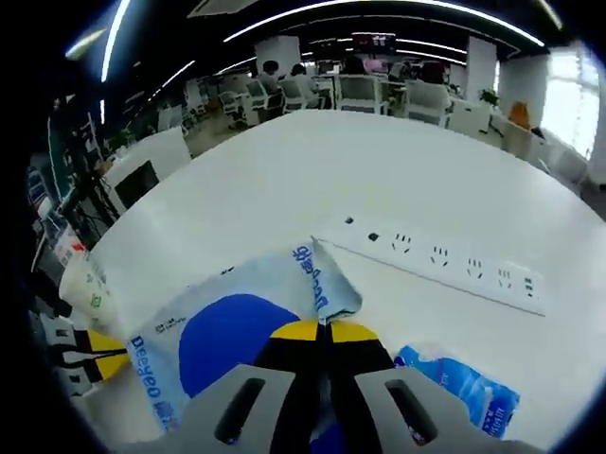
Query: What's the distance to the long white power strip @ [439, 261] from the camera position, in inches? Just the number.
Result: 6.9
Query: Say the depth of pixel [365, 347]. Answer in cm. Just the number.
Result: 7.7
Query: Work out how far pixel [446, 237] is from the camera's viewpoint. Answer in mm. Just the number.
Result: 196
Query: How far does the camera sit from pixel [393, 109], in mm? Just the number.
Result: 2148
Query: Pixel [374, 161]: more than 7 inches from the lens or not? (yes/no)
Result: Yes
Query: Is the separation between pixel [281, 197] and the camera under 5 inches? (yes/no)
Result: No
